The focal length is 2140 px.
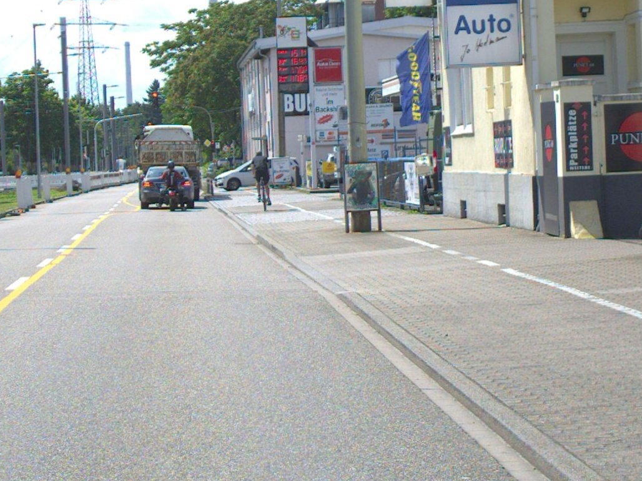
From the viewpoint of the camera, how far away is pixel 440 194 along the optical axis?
50764mm

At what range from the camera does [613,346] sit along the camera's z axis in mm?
16007

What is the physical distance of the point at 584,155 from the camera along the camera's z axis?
31.5 metres

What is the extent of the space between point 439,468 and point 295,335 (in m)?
7.53

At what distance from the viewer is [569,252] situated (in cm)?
2829

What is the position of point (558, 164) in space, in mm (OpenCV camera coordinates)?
(3706, -1190, 33702)

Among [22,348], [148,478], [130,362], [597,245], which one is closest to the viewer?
[148,478]

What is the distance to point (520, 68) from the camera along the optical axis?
122 feet

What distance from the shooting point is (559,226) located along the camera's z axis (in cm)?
3395

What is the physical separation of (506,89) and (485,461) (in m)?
28.1

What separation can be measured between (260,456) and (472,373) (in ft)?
12.7

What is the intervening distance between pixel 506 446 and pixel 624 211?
66.6 ft

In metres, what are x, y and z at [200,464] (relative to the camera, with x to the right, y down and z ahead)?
(-0.61, 1.13, 10.90)

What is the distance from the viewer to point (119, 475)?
10488 mm

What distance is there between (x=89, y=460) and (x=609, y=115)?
21489mm

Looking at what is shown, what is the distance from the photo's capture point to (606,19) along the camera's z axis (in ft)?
116

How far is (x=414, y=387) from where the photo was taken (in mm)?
14474

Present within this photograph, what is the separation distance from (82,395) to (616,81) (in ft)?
75.4

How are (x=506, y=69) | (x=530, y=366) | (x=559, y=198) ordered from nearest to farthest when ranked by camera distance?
(x=530, y=366) < (x=559, y=198) < (x=506, y=69)

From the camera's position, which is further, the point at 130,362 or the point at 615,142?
the point at 615,142

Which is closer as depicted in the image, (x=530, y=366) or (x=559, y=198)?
(x=530, y=366)

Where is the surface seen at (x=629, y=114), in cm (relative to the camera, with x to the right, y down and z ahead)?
(452, -184, 3168)

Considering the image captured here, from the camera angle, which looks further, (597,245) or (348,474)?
(597,245)
